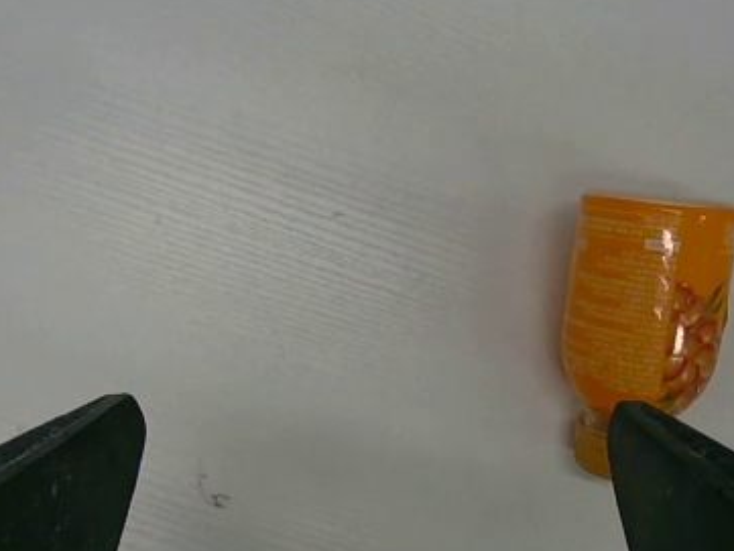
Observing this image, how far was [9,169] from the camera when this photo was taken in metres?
0.324

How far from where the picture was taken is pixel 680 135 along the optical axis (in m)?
0.362

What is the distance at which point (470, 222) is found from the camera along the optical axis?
346mm

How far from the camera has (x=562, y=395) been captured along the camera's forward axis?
34.6cm

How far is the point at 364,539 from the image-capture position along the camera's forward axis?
0.331m

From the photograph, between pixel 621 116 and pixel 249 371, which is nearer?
pixel 249 371

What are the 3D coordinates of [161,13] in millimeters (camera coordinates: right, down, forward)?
(-84, -107, 336)

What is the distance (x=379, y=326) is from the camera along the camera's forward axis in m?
0.338

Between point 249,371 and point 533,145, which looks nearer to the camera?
point 249,371

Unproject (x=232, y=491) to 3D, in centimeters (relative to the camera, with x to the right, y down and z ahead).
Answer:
(-5.5, 8.9, 32.6)

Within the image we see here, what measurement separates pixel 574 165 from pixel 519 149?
0.026 m

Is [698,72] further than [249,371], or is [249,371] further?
[698,72]

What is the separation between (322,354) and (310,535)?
2.99 inches

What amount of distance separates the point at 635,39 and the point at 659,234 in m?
0.119

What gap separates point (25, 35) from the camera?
1.081 ft

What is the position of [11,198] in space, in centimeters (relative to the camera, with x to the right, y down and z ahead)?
(-14.1, -3.0, 32.4)

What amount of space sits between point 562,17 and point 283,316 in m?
0.182

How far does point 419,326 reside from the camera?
34.0cm

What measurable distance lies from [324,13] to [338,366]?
15.0cm

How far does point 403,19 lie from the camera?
349 millimetres

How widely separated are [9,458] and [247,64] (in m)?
0.257
